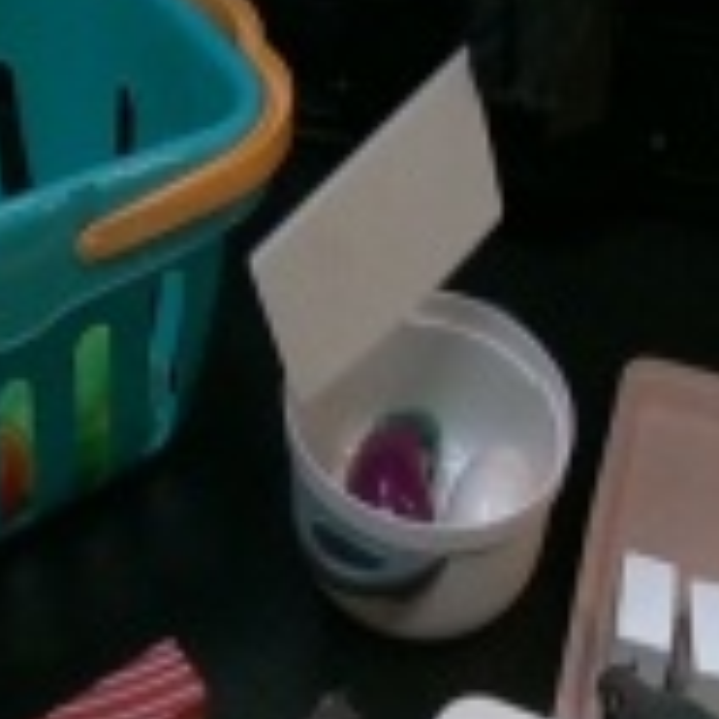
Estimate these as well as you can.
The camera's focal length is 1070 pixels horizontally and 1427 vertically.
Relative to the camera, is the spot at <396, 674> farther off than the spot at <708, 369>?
No.
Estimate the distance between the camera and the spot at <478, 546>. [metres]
0.399 m.
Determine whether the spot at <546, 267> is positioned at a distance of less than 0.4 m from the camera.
No.
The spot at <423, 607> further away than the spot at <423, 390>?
No.
